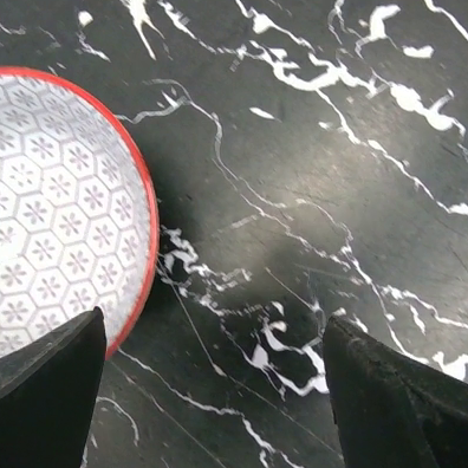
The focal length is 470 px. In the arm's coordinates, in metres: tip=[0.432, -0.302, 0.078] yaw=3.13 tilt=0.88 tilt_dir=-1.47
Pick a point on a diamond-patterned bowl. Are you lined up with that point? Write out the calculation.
Diamond-patterned bowl: pixel (6, 207)
Where the gripper would land if lowered vertically: (231, 311)
Gap right in the picture: about -0.100 m
Gap up in the picture: about 0.046 m
Picture right, in the arm's axes = (cos(yaw), sin(yaw)) = (cos(3.13), sin(3.13)) = (-1.000, 0.012)
Picture up, in the arm's axes = (-sin(yaw), cos(yaw)) = (-0.012, -1.000)
Move = gap right * picture right + gap up * picture up = -0.100 * (-1.000, 0.012) + 0.046 * (-0.012, -1.000) = (0.099, -0.047) m
Target = tip + move = (0.432, -0.302) + (0.099, -0.047) = (0.531, -0.349) m
Length of the move = sqrt(0.099^2 + (-0.047)^2) = 0.110 m
Lined up (within 0.02 m)? 0.110 >= 0.02, so no
